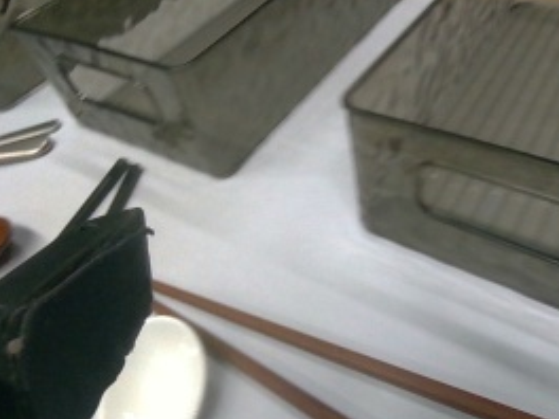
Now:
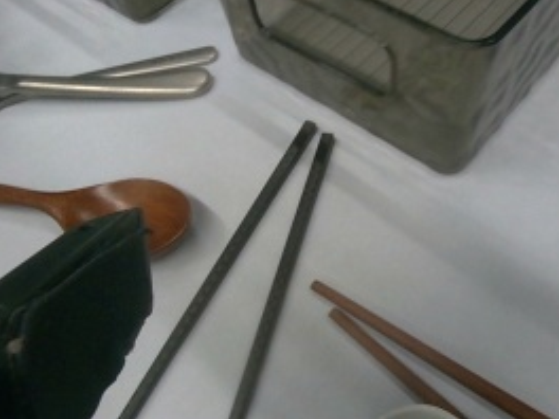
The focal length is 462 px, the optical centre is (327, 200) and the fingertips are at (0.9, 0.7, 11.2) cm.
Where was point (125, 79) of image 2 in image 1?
out of view
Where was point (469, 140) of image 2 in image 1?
[229, 148]
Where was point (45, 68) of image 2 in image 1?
out of view
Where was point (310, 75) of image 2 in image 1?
[120, 124]
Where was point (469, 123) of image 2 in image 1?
[217, 132]
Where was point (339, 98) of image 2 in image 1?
[147, 139]
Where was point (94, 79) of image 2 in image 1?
out of view
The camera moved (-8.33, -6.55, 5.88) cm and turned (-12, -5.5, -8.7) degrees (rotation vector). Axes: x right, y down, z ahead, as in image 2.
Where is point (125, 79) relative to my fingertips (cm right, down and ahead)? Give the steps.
In image 1: out of view, so can't triangulate
Depth by eye ≈ 25.8 cm
Right of the camera = (x - centre x) × depth / focal length = (125 - 327) × 25.8 / 462 = -11.3 cm
Down from the camera = (y - centre y) × depth / focal length = (79 - 200) × 25.8 / 462 = -6.8 cm
From the fingertips = (right, down, depth) - fingertips = (-11.3, -6.8, 25.8) - (0.9, 0.7, 11.2) = (-12.2, -7.5, 14.6) cm
Between the fingers? no
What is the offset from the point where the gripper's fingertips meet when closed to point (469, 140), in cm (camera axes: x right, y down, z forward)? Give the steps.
In image 1: (229, 148)
Lens distortion: small
Corrected for the turn = (229, 148) rotated by (12, 5.5, 8.7) degrees = (288, 36)
Shift in x = 288 - 469 = -181 px
Pixels from centre = 288 - 327 = -39 px
Depth = (focal length × move right - pixels from centre × move ahead) / shift = (462 × (-8.33) - (-39) × 5.88) / (-181) = (-3848.46 - (-229.32)) / (-181) = -3619.14 / (-181) = 20.0 cm
Right of the camera = (x - centre x) × depth / focal length = (469 - 327) × 20.0 / 462 = 6.1 cm
Down from the camera = (y - centre y) × depth / focal length = (140 - 200) × 20.0 / 462 = -2.6 cm
From the fingertips = (right, down, depth) - fingertips = (6.1, -2.6, 20.0) - (0.9, 0.7, 11.2) = (5.2, -3.3, 8.8) cm
Between the fingers? no
